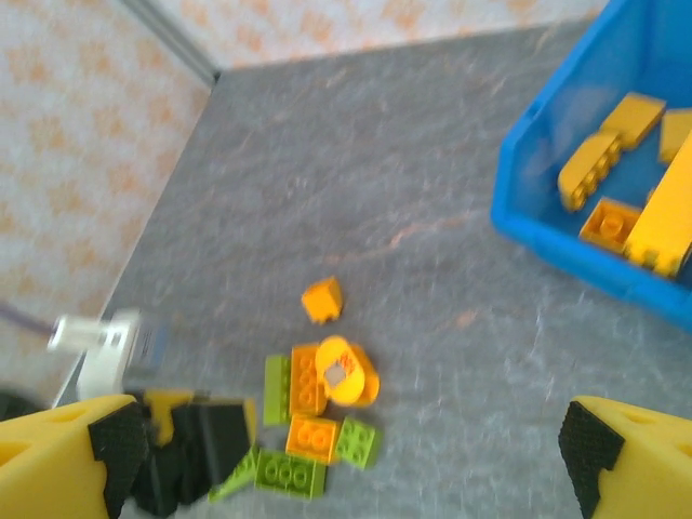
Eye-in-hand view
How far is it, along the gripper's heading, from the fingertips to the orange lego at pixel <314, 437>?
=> 0.199 meters
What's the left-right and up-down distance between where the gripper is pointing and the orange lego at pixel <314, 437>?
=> left by 0.033 meters, then down by 0.238 meters
